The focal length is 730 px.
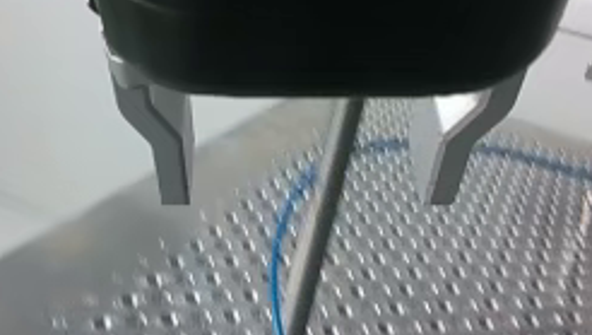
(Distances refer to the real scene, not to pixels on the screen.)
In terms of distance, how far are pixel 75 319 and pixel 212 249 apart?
0.090m

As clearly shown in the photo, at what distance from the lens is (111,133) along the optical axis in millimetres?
1460

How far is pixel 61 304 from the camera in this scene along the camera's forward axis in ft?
0.983

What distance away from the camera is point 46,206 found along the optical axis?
5.187ft

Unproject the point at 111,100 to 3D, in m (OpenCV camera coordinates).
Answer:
(-0.367, -0.134, 1.436)

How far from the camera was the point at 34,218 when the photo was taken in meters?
1.595

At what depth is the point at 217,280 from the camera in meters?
0.343

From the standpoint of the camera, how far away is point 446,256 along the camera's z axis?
42.1 centimetres

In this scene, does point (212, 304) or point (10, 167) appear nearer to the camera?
point (212, 304)

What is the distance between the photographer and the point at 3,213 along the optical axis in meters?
1.583

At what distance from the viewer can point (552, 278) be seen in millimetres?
426

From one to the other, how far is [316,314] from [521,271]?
0.145 meters

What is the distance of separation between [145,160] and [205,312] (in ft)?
3.823

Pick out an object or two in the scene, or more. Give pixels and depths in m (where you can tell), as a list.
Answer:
- upright post [318,237]: 0.275 m
- blue cable [275,266]

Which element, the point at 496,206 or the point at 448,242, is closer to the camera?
the point at 448,242

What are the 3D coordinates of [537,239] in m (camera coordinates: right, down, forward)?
(0.150, 0.045, 0.467)

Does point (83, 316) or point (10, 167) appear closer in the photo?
point (83, 316)

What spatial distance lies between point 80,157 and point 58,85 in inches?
6.14
